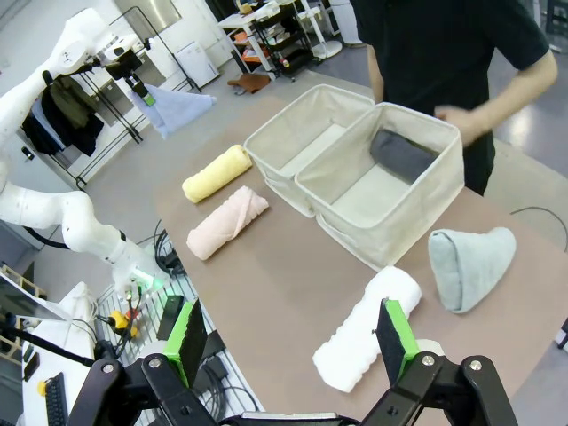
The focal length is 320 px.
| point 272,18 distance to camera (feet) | 8.8 |
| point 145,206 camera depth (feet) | 9.1 |
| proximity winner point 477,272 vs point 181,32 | point 477,272 |
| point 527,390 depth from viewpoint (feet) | 3.0 |
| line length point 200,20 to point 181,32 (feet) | 1.0 |
